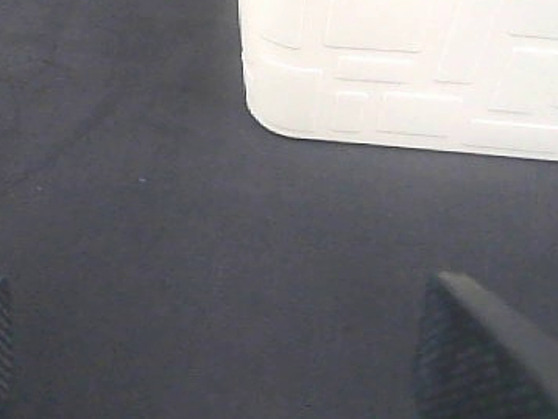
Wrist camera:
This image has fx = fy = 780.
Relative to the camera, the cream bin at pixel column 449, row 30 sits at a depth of 0.360 m.
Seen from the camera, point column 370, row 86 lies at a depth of 0.402 m.
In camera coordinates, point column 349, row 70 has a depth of 0.391 m.
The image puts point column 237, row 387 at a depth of 0.373 m.
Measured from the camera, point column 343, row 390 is 0.376 m away.
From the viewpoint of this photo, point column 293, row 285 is 0.403 m away.
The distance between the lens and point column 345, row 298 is 0.401 m.
